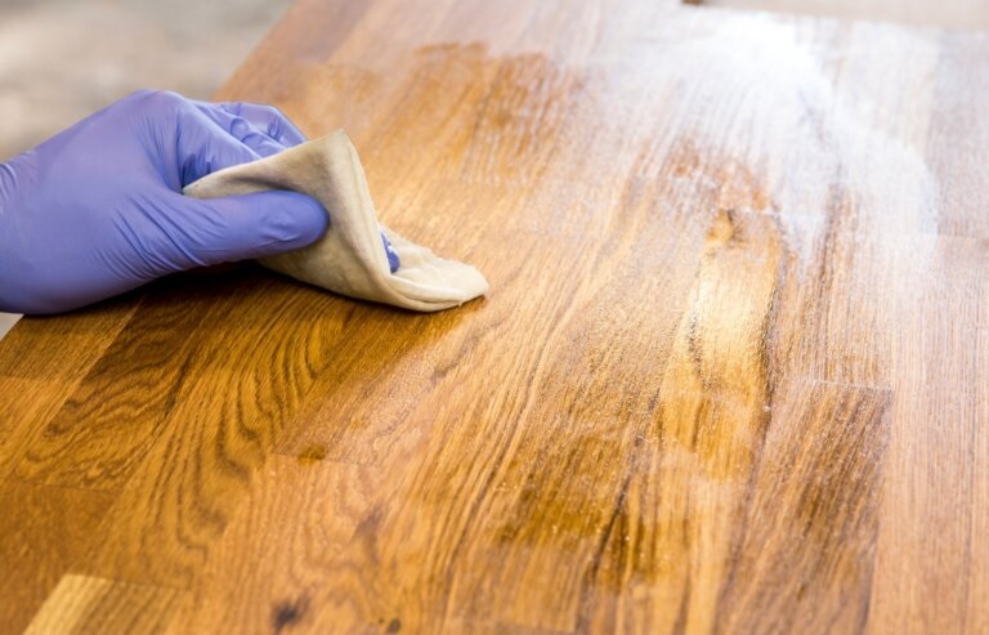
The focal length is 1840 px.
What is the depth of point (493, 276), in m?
0.721
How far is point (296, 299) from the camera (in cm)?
71.0
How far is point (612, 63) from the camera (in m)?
0.878
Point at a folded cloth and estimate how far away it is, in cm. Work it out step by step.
Location: (348, 231)
Edge pixels: (245, 164), (461, 303)
Size in pixels = √((461 − 245)² + (303 − 164)²) = 257 px
Actual size ≈ 9.5 cm
Distance from the camera = focal length × actual size ÷ size in pixels = 1840 × 9.5 ÷ 257 = 68.0 cm
